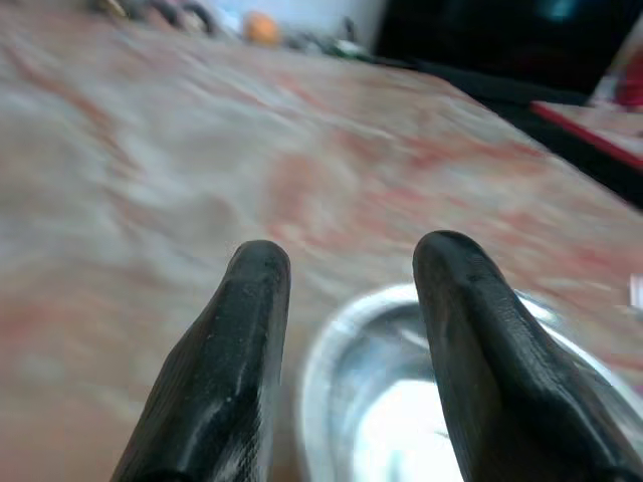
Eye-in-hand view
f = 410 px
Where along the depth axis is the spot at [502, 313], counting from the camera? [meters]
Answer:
0.066m
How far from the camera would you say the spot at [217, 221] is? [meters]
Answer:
0.286m
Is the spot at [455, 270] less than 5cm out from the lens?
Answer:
nope
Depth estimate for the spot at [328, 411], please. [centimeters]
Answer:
13.8cm
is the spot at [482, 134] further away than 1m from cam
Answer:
nope
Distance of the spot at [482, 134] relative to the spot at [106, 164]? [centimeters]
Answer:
48.8cm
